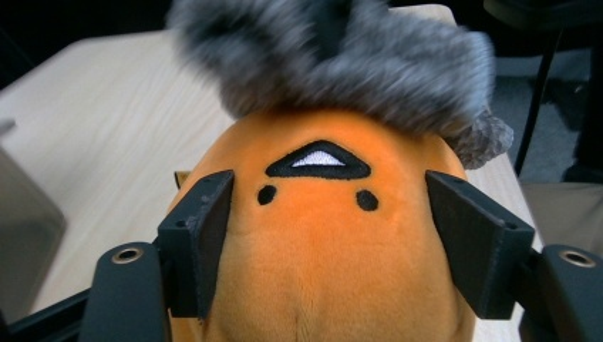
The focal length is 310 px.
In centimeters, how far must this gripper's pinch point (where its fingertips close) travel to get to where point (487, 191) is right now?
13.4

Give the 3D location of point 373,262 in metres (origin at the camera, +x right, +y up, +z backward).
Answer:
(0.017, -0.021, -0.071)

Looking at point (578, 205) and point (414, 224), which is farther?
point (578, 205)

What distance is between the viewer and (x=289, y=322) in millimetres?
67

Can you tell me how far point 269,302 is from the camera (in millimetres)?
70

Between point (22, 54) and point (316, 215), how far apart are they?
160.3 centimetres

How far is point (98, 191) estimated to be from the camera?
0.252 meters

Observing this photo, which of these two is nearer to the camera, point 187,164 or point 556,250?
point 556,250

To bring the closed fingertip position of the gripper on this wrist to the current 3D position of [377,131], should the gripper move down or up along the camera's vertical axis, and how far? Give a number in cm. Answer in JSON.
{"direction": "up", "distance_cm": 1.9}

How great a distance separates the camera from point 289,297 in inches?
2.72

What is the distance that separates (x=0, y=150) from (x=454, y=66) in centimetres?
25.7

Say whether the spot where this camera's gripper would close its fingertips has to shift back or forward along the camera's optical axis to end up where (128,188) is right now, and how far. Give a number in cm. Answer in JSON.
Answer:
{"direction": "forward", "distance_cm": 13.5}

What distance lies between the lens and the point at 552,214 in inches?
10.77

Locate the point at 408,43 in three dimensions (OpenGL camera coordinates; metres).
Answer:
(0.034, 0.041, -0.098)

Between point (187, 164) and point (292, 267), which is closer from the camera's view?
point (292, 267)

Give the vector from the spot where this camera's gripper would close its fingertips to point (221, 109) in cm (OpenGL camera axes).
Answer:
(-9.0, 6.9, -19.4)

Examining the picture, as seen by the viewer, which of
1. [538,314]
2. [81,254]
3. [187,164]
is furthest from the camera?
[187,164]

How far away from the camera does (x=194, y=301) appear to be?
67mm

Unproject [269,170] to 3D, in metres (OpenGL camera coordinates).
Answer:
(-0.009, 0.000, -0.088)

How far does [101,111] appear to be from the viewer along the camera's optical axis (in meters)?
0.346

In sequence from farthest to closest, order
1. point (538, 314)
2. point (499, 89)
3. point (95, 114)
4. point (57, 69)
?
point (499, 89) > point (57, 69) > point (95, 114) > point (538, 314)

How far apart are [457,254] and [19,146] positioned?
1.382ft

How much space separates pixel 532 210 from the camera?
0.918 ft

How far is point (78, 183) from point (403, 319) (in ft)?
0.959

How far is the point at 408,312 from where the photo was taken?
67mm

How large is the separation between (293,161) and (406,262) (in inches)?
1.53

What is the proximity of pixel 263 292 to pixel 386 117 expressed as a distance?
57 millimetres
